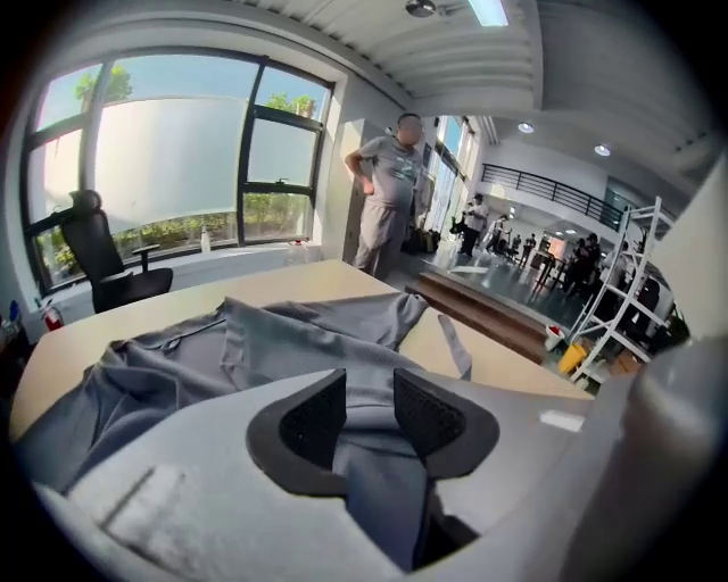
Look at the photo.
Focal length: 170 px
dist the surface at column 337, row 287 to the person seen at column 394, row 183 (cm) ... 105.7
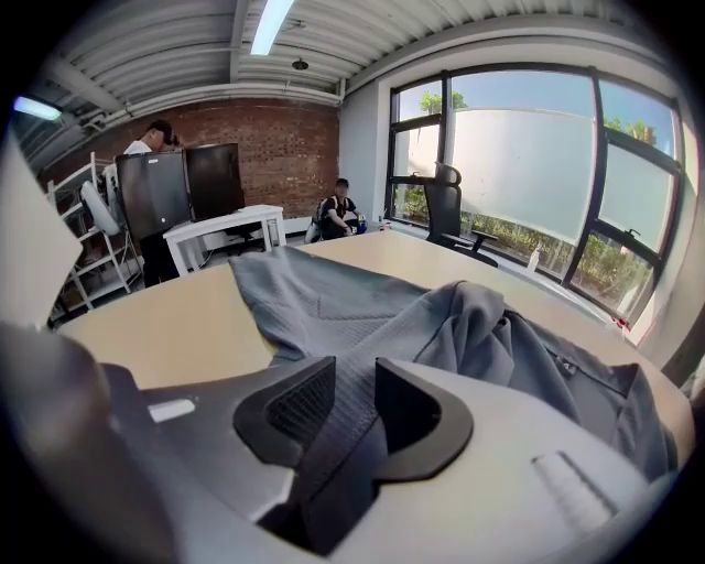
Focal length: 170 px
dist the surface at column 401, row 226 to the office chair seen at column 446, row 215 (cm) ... 109.1
